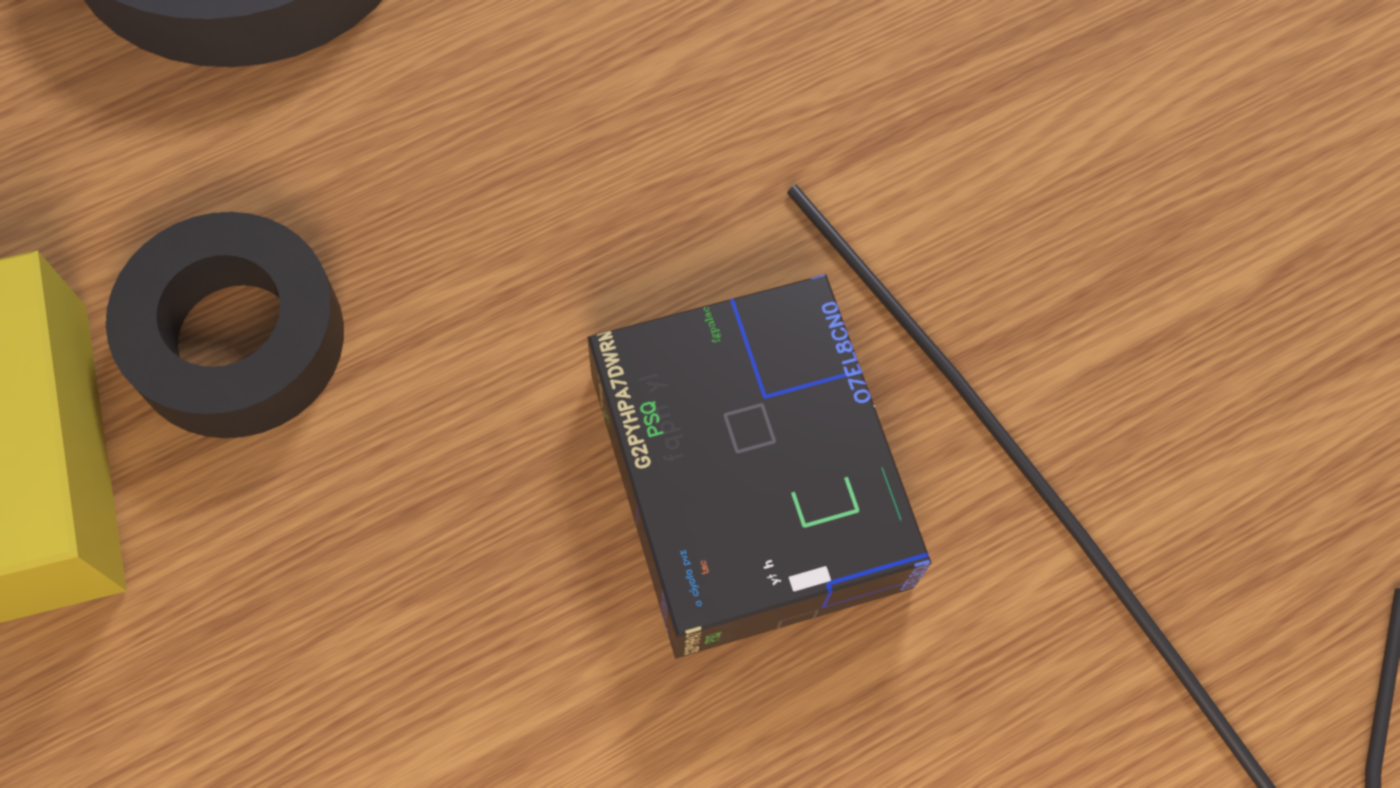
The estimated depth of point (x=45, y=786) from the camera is thirty-six centimetres.
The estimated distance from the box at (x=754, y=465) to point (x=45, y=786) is nineteen centimetres.
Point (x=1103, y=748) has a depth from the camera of thirty-seven centimetres.
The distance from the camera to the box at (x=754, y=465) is thirty-seven centimetres.
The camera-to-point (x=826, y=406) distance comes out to thirty-seven centimetres.
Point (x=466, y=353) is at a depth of forty-one centimetres.
